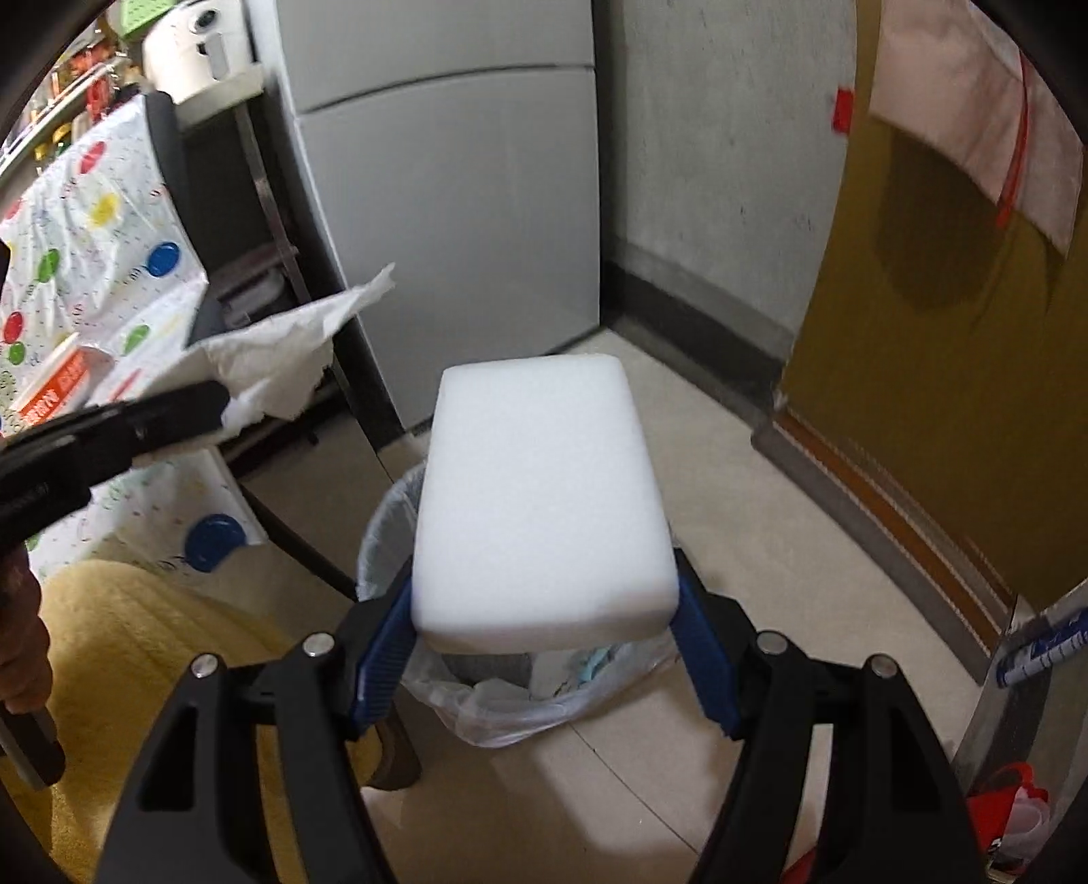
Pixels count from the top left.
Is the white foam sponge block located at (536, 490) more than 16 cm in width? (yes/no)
no
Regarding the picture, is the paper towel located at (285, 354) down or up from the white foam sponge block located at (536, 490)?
up
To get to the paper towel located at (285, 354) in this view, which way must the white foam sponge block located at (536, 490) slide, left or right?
left
